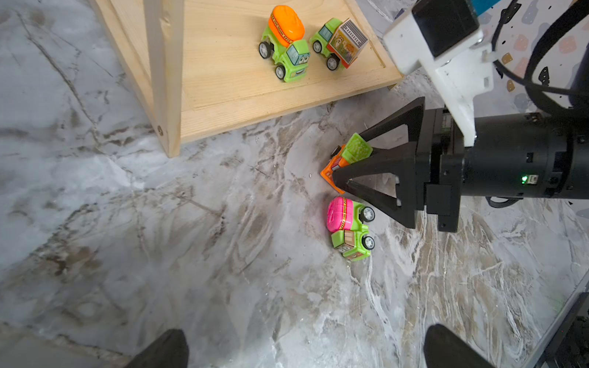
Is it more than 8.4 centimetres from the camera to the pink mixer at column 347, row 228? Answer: yes
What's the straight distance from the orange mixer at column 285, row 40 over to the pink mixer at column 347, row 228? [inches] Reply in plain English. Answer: Measured point to point, the orange mixer at column 285, row 40 and the pink mixer at column 347, row 228 are 6.3 inches apart.
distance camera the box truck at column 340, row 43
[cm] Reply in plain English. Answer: Along the camera's viewing axis, the box truck at column 340, row 43 is 25.6 centimetres out.
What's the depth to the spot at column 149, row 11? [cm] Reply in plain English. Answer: Measured from the camera, the spot at column 149, row 11 is 10.8 centimetres away.
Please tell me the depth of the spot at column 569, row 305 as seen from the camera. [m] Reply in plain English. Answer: The range from the camera to the spot at column 569, row 305 is 0.356 metres.
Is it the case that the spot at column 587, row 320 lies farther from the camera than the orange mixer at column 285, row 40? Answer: yes
